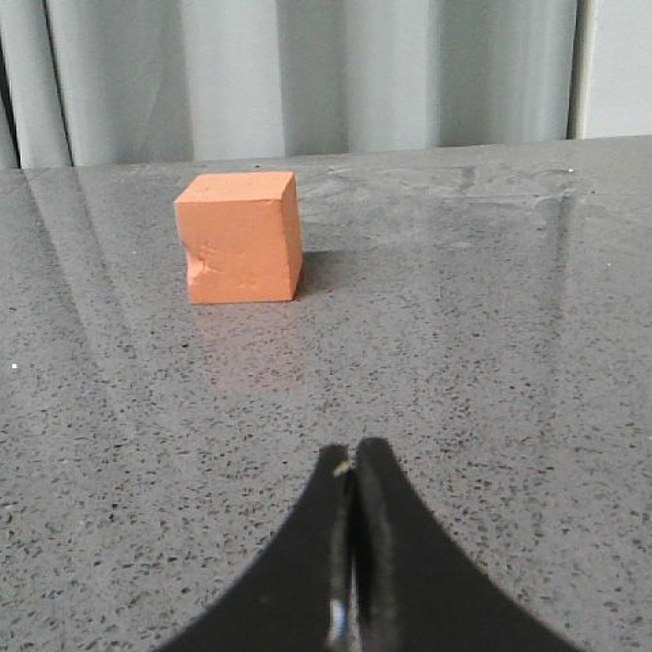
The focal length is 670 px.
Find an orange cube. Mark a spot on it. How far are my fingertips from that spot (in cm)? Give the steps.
Where the fingertips would meet: at (368, 493), depth ≈ 11.7 cm
Orange cube: at (239, 231), depth ≈ 37.0 cm
Ahead = object depth − fingertip depth = 37.0 − 11.7 = 25.3 cm
Right of the fingertips ≈ -6.5 cm
Down from the fingertips ≈ -7.5 cm
Distance = √(ahead² + right² + down²) = √(25.3² + (-6.5)² + (-7.5)²) = 27.2 cm
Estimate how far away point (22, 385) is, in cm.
31.8
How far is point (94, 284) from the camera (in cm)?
42.5
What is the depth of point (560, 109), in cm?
70.0
